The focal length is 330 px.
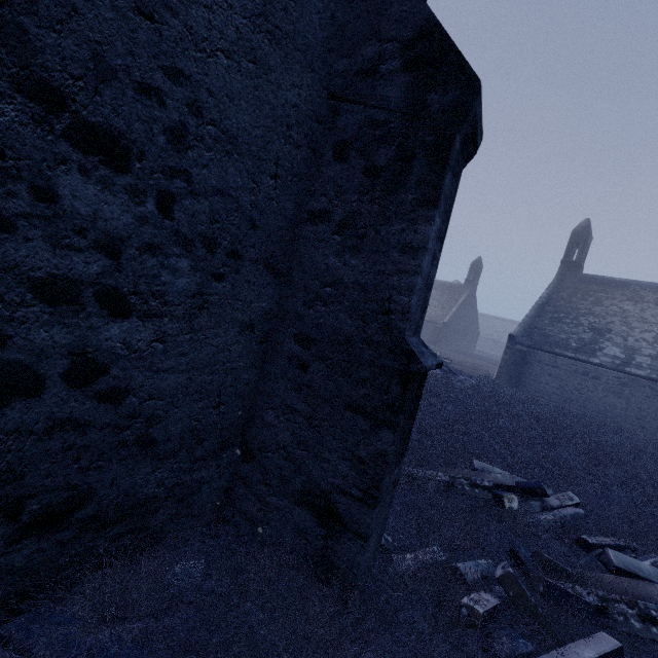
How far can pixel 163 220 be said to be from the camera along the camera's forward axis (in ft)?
6.44

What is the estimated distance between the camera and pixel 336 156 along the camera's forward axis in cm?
253

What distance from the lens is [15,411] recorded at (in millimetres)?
1703

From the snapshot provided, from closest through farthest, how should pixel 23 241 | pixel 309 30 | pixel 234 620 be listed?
pixel 23 241 → pixel 234 620 → pixel 309 30

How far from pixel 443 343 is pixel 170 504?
4239 centimetres

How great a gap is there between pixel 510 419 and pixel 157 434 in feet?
33.0

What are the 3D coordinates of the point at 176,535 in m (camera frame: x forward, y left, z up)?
(2.62, 1.22, -1.64)

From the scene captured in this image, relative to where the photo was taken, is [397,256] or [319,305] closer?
[397,256]

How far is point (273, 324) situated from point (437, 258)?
1461 millimetres

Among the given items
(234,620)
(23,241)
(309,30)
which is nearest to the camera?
(23,241)

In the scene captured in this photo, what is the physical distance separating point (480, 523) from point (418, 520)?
0.69 m

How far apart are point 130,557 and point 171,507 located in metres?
0.40

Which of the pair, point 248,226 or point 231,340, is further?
point 231,340

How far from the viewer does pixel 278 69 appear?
7.27ft

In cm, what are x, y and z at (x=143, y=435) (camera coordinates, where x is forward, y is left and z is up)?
(222, 125, -72)

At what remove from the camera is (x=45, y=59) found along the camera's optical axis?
1455mm

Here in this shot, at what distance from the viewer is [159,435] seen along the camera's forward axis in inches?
90.6

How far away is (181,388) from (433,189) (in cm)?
223

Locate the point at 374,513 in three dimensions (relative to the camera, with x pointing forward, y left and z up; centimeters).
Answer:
(241, -34, -135)

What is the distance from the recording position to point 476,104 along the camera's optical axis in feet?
7.29

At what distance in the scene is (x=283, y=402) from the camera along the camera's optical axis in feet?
8.93

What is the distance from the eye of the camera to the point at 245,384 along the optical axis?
8.91ft

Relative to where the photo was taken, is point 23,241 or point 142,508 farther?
point 142,508
